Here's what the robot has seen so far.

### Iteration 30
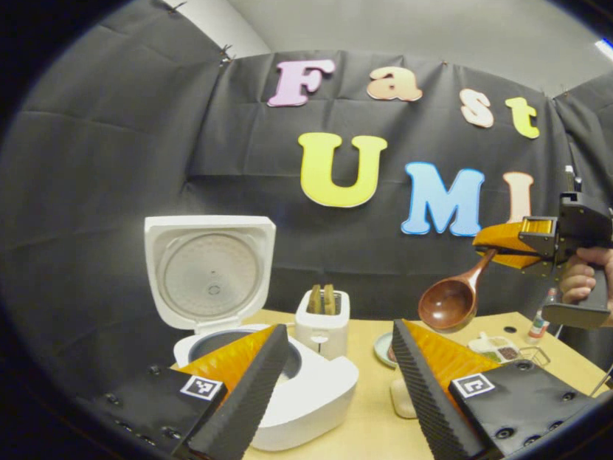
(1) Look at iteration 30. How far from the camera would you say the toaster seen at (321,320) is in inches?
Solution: 21.6 inches.

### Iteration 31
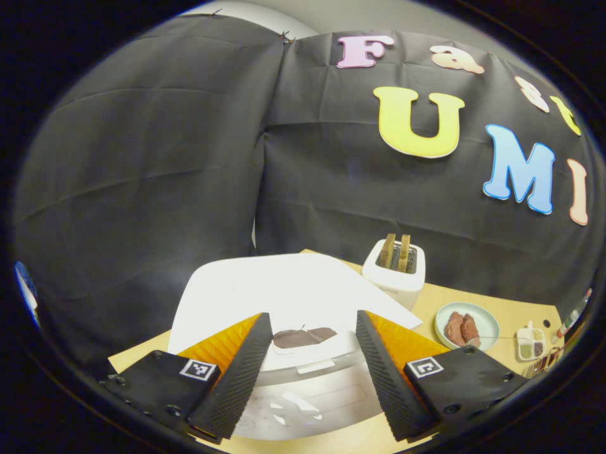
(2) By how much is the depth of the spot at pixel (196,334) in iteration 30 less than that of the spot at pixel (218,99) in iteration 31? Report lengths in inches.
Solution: 8.1 inches.
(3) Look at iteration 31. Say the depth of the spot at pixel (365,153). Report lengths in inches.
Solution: 27.8 inches.
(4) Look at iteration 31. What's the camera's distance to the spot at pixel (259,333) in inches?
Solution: 4.7 inches.
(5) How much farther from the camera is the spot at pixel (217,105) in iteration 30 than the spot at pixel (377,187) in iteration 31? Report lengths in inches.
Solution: 11.7 inches.
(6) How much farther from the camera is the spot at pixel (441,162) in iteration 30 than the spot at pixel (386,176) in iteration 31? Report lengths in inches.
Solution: 5.3 inches.
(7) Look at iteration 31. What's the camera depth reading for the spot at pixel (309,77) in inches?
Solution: 28.6 inches.
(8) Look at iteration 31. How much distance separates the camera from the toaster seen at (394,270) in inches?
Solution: 16.2 inches.
